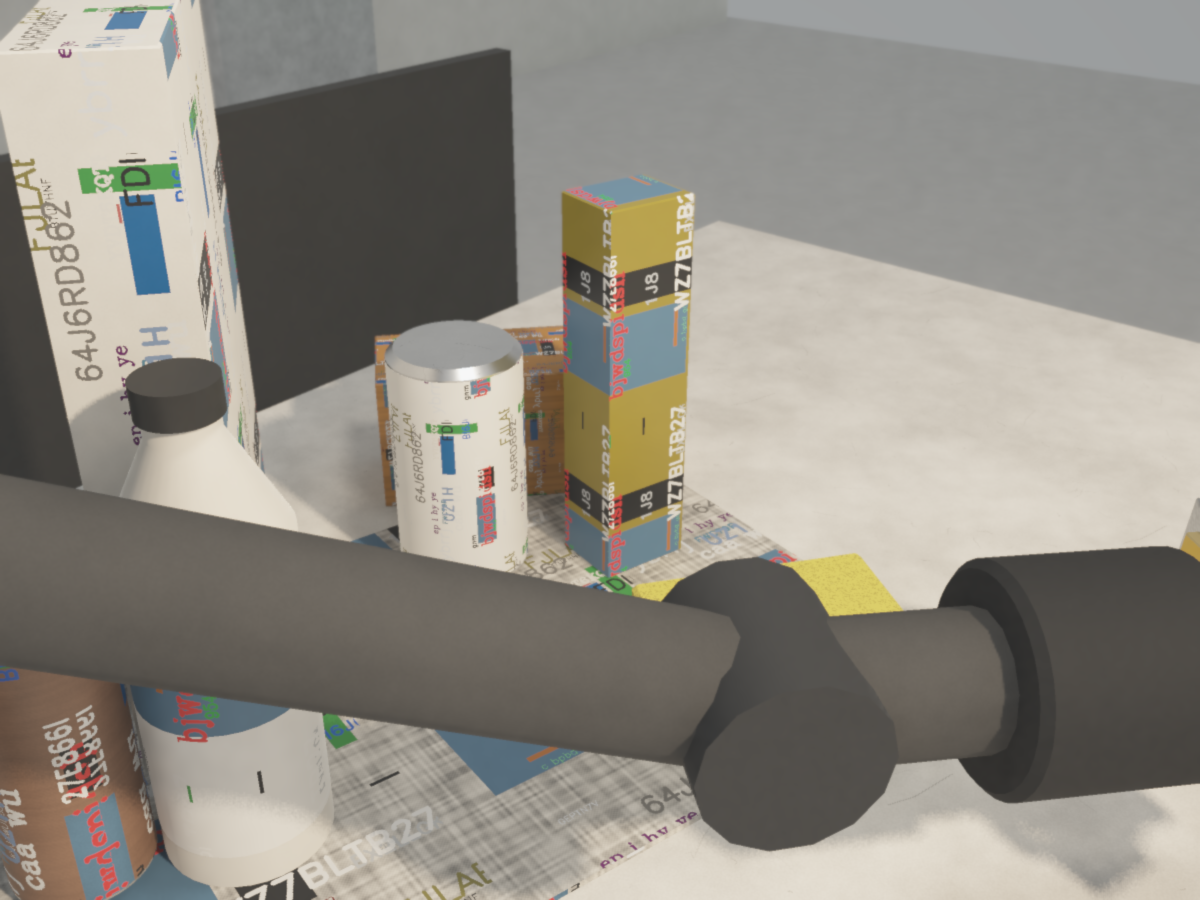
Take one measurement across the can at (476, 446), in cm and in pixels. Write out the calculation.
Real span ≈ 6.4 cm
Edge pixels: (392, 449), (524, 445)
Span in pixels = √((524 - 392)² + (449 - 445)²) = 132 px
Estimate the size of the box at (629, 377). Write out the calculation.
Real span ≈ 19.8 cm
Edge pixels: (627, 177), (632, 567)
Span in pixels = √((632 - 627)² + (567 - 177)²) = 390 px
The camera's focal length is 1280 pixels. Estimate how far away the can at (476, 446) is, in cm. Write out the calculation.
Distance = focal length · real span / span in pixels = 1280 · 6.4 / 132 = 62.1 cm
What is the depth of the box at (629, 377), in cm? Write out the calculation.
Distance = focal length · real span / span in pixels = 1280 · 19.8 / 390 = 65.0 cm
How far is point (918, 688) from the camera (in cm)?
36.5
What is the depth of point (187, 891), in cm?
47.4
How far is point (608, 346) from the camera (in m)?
0.594
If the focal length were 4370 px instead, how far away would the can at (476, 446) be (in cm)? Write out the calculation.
Distance = focal length · real span / span in pixels = 4370 · 6.4 / 132 = 211.9 cm
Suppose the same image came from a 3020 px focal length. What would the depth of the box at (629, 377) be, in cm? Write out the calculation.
Distance = focal length · real span / span in pixels = 3020 · 19.8 / 390 = 153.3 cm
